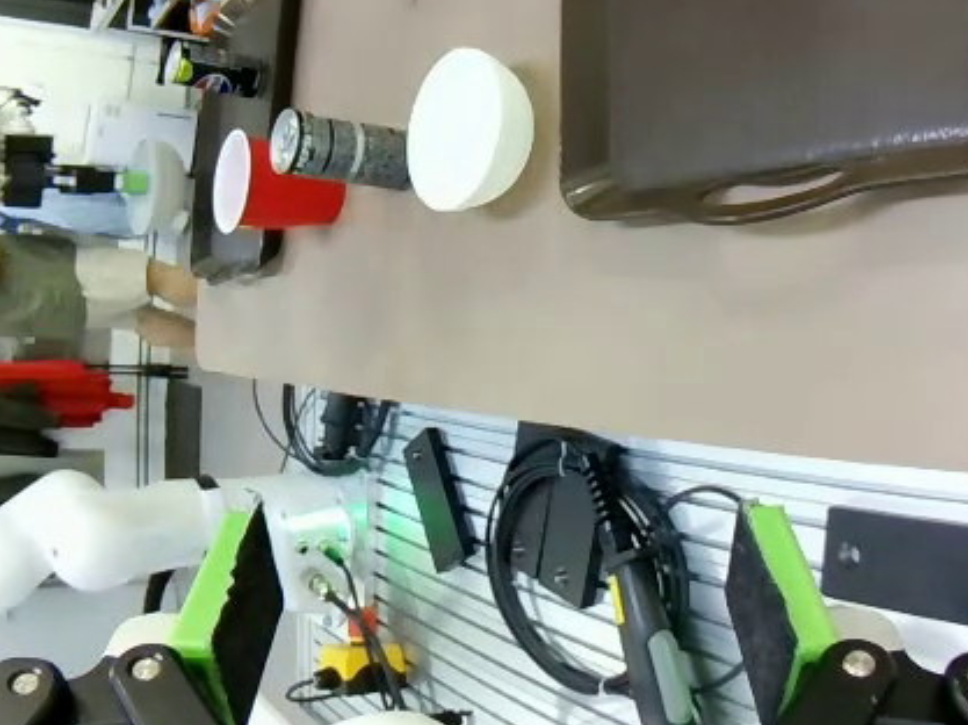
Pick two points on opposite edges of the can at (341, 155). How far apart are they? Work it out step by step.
Real size ≈ 4.4 cm
Endpoints: (338, 177), (347, 121)
Size in pixels = √((347 - 338)² + (177 - 121)²) = 57 px
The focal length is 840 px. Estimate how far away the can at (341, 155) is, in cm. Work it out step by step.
Depth = focal length × real size / size in pixels = 840 × 4.4 / 57 = 64.8 cm
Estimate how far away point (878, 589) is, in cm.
47.9
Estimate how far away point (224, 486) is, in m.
1.032
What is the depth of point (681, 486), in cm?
64.1
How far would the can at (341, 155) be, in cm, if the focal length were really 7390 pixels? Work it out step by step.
Depth = focal length × real size / size in pixels = 7390 × 4.4 / 57 = 570.5 cm
